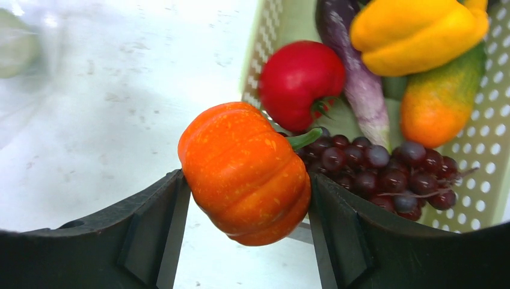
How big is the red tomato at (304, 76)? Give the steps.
Physical span ~ 7.5 cm
Edge pixels: (268, 113), (331, 50)
Span in pixels = sqrt((331 - 268)**2 + (113 - 50)**2) = 89 px
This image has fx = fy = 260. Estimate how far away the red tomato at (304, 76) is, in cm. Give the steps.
Depth = focal length * physical span / span in pixels = 260 * 7.5 / 89 = 21.9 cm
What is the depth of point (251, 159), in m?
0.116
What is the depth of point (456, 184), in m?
0.226
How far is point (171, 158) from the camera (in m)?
0.316
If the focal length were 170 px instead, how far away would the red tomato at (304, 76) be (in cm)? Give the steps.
Depth = focal length * physical span / span in pixels = 170 * 7.5 / 89 = 14.3 cm
